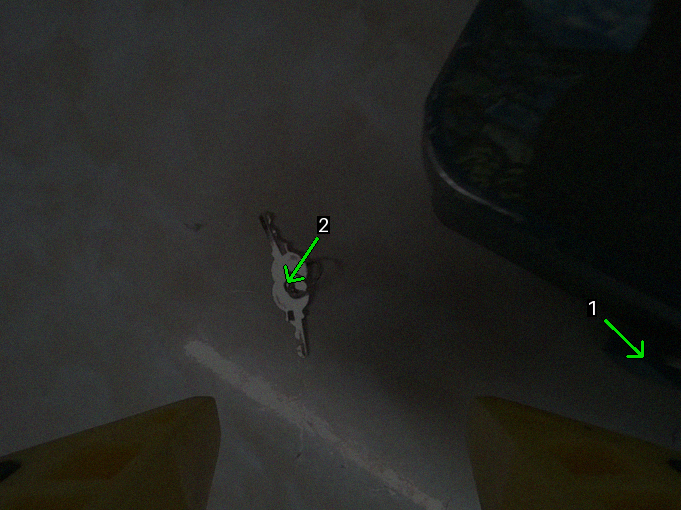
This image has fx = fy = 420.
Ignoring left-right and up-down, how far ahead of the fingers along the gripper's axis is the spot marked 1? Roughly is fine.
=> approx. 2 centimetres
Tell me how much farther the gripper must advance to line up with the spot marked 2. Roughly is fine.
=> approx. 7 centimetres
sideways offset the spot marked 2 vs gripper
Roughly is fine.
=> left 2 centimetres
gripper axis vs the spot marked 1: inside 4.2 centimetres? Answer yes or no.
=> no
